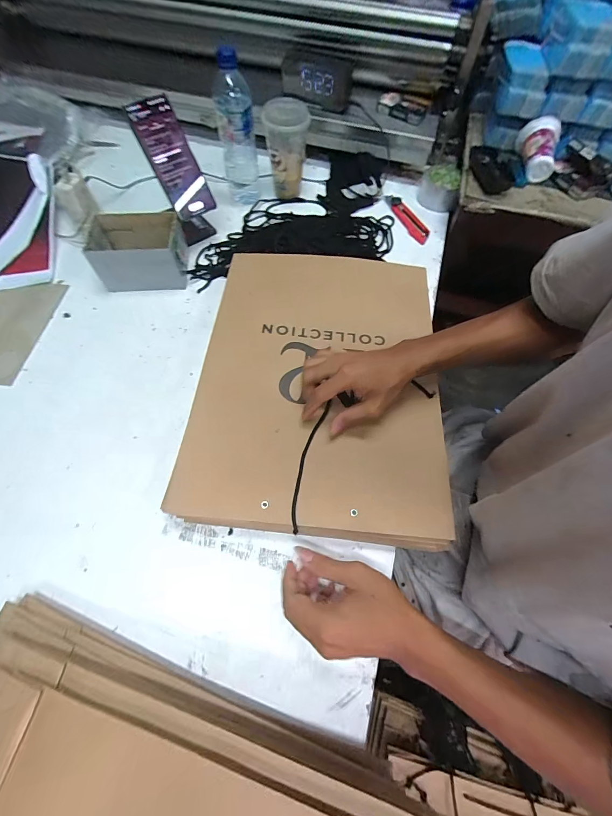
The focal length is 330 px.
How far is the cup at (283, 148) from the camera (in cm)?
65.4
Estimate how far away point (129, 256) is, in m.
0.529
